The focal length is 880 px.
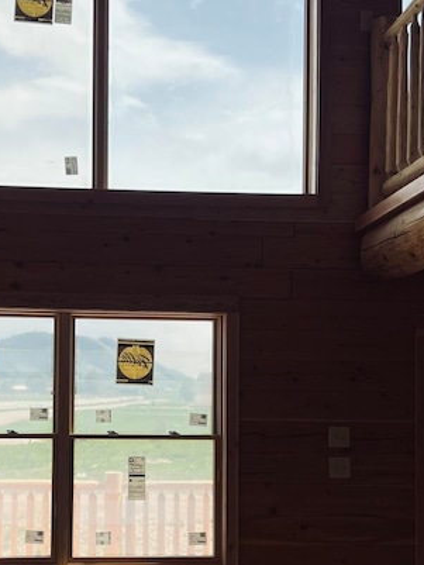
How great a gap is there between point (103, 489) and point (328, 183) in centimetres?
217

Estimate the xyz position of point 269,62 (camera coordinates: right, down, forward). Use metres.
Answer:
(0.33, -1.27, 5.32)

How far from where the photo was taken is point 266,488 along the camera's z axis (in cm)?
488

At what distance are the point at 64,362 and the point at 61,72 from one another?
166 cm

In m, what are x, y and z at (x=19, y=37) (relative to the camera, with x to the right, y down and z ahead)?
(-1.10, -1.39, 5.08)

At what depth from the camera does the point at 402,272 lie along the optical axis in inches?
190

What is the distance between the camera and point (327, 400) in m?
5.01

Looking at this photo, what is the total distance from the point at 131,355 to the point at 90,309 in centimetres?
36

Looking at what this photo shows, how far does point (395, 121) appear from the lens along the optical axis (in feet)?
16.0

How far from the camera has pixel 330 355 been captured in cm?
504

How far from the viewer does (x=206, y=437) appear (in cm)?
494

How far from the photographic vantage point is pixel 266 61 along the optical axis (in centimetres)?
532

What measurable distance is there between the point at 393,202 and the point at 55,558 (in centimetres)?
261

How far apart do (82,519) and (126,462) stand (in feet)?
1.31

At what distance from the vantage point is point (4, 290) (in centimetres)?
476

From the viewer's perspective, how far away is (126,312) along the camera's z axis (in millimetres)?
4901

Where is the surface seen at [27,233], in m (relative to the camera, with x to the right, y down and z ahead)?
(-1.02, -0.27, 4.84)

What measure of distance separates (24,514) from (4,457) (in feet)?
1.12
